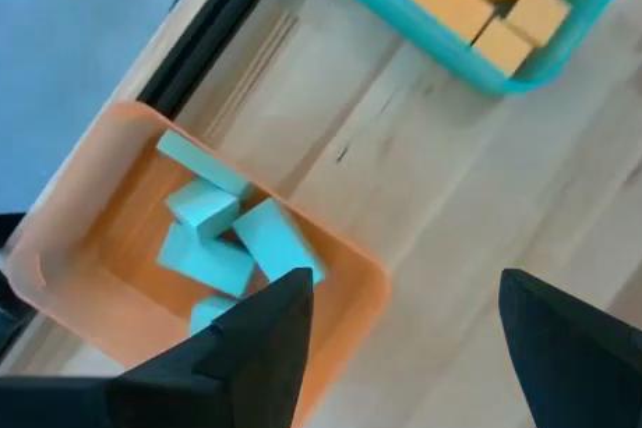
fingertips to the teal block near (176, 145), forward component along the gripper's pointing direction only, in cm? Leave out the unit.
17.8
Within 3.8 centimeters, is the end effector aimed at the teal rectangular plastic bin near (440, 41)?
no
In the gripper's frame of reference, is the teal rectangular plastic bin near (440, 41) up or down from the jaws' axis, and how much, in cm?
up: 6.0
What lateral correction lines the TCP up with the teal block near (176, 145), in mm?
left: 132
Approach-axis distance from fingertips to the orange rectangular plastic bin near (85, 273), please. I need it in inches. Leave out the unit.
6.7
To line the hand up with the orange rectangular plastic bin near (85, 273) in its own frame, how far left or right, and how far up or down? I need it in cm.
left: 20.2, down: 8.4
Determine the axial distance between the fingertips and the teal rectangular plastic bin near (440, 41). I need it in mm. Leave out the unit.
182
